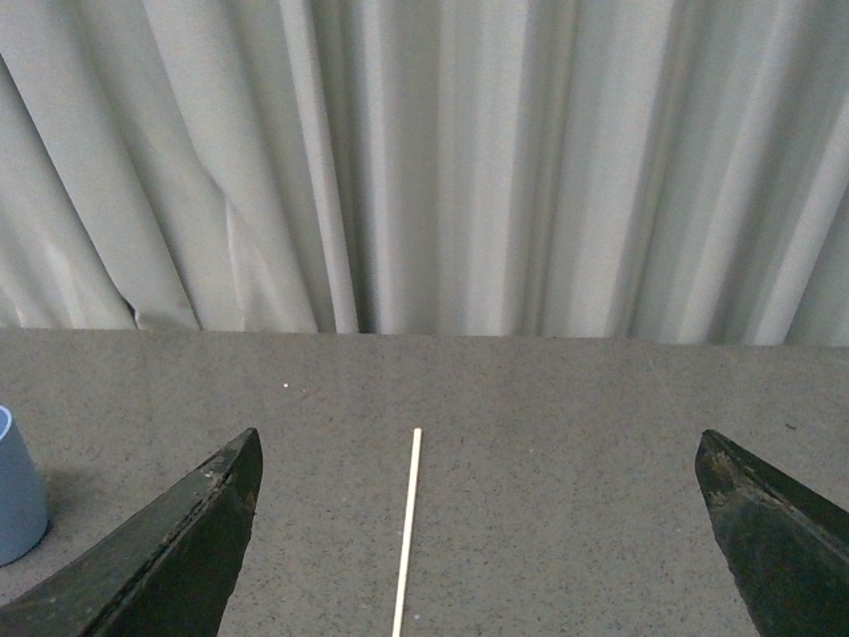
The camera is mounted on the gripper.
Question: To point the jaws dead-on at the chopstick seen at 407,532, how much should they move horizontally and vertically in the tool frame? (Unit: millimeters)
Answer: Move 23 mm left and 284 mm down.

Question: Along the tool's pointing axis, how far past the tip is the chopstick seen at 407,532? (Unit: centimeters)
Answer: About 20.5 cm along the axis.

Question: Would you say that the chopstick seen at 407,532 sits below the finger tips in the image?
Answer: Yes.

